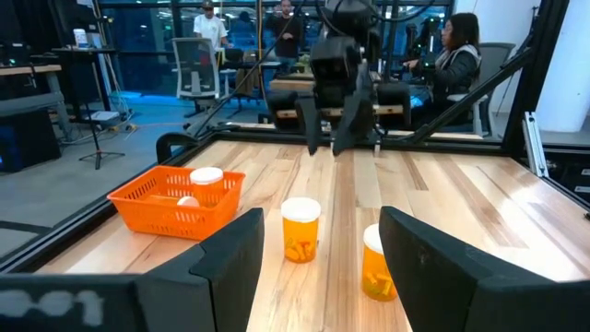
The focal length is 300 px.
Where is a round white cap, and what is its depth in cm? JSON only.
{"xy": [371, 238], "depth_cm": 28.7}
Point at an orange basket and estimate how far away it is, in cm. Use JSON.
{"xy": [167, 181], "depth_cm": 46.5}
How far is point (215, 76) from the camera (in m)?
3.335
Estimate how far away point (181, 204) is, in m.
0.389
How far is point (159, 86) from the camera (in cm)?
420.7
